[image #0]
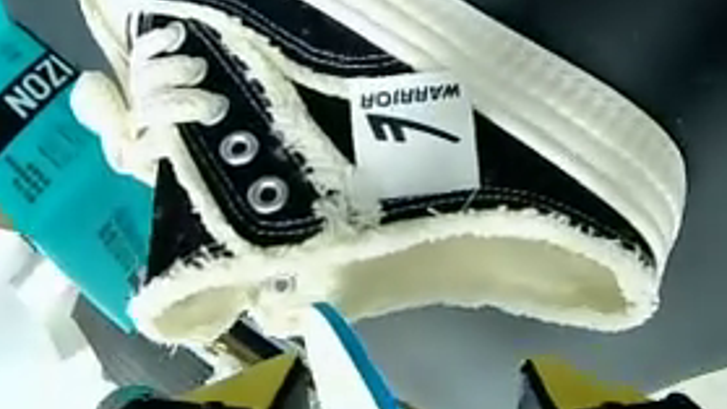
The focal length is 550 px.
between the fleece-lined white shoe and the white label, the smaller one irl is the white label.
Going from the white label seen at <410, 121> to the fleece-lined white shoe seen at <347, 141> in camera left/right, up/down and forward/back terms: 1.7 cm to the left, 0.6 cm down and 0.2 cm forward.
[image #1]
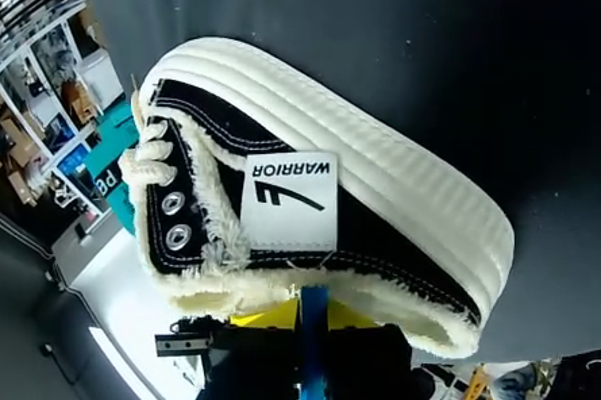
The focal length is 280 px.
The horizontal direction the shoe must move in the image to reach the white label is left.
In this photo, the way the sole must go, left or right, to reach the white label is left.
